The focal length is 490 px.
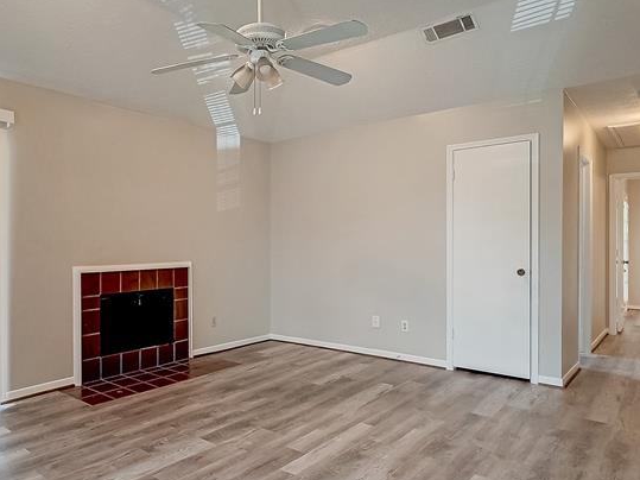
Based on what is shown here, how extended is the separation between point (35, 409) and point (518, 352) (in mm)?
4248

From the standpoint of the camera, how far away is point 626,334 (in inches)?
317

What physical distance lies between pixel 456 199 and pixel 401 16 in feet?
7.08

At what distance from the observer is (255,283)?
20.4 feet

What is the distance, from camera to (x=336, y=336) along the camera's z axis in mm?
5958

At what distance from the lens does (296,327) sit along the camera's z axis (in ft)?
20.6

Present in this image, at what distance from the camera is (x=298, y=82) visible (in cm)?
497

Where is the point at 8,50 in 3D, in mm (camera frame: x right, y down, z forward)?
(-2249, -1385, 3177)

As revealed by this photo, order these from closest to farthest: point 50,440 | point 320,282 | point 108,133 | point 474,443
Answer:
point 50,440, point 474,443, point 108,133, point 320,282

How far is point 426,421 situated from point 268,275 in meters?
3.16

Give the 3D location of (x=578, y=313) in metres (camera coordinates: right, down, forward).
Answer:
(2.63, 0.78, 6.03)

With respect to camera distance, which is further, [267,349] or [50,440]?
[267,349]

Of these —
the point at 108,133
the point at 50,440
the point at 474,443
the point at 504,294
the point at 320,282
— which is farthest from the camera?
the point at 320,282

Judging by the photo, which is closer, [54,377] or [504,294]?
[54,377]

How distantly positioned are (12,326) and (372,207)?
3873 millimetres

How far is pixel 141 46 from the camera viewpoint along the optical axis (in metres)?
3.63

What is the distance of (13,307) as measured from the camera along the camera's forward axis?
11.5 feet

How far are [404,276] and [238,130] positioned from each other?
8.17 ft

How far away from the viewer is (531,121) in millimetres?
5055

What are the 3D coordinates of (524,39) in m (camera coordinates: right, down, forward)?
(1.46, -1.51, 4.20)

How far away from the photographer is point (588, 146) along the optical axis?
6.42 meters

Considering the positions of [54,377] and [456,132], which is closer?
[54,377]

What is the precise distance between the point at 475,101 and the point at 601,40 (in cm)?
118
